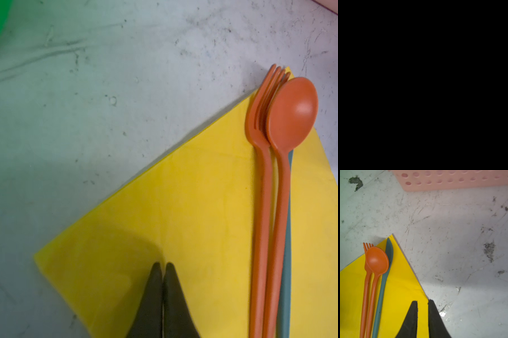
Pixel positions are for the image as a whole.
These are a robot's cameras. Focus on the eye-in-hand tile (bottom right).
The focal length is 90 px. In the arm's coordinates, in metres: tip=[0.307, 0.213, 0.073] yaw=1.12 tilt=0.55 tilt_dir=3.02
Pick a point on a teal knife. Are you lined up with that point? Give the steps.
Teal knife: pixel (383, 286)
Going straight down, the gripper lands at: (427, 287)
Gap right in the picture ≈ -0.075 m
Gap up in the picture ≈ -0.002 m
Picture right, in the arm's axes = (cos(yaw), sin(yaw)) = (cos(1.12), sin(1.12)) = (0.436, 0.900)
Picture up, in the arm's axes = (-sin(yaw), cos(yaw)) = (-0.900, 0.436)
Move = gap right * picture right + gap up * picture up = -0.075 * (0.436, 0.900) + (-0.002) * (-0.900, 0.436) = (-0.031, -0.068) m
New position = tip + move = (0.307, 0.213) + (-0.031, -0.068) = (0.276, 0.145) m
Length of the move = sqrt((-0.031)^2 + (-0.068)^2) = 0.075 m
Lined up (within 0.02 m)? 0.075 >= 0.02, so no
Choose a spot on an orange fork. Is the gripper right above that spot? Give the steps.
Orange fork: pixel (366, 280)
Going straight down, the gripper lands at: (427, 287)
Gap right in the picture ≈ -0.105 m
Gap up in the picture ≈ 0.007 m
Picture right, in the arm's axes = (cos(yaw), sin(yaw)) = (cos(1.12), sin(1.12)) = (0.436, 0.900)
Picture up, in the arm's axes = (-sin(yaw), cos(yaw)) = (-0.900, 0.436)
Move = gap right * picture right + gap up * picture up = -0.105 * (0.436, 0.900) + 0.007 * (-0.900, 0.436) = (-0.052, -0.091) m
New position = tip + move = (0.307, 0.213) + (-0.052, -0.091) = (0.255, 0.122) m
Length of the move = sqrt((-0.052)^2 + (-0.091)^2) = 0.105 m
Lined up (within 0.02 m)? 0.105 >= 0.02, so no
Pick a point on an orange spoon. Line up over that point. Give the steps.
Orange spoon: pixel (377, 260)
Going straight down, the gripper lands at: (427, 287)
Gap right in the picture ≈ -0.077 m
Gap up in the picture ≈ 0.040 m
Picture right, in the arm's axes = (cos(yaw), sin(yaw)) = (cos(1.12), sin(1.12)) = (0.436, 0.900)
Picture up, in the arm's axes = (-sin(yaw), cos(yaw)) = (-0.900, 0.436)
Move = gap right * picture right + gap up * picture up = -0.077 * (0.436, 0.900) + 0.040 * (-0.900, 0.436) = (-0.070, -0.052) m
New position = tip + move = (0.307, 0.213) + (-0.070, -0.052) = (0.237, 0.161) m
Length of the move = sqrt((-0.070)^2 + (-0.052)^2) = 0.087 m
Lined up before the move (within 0.02 m)? 0.087 >= 0.02, so no
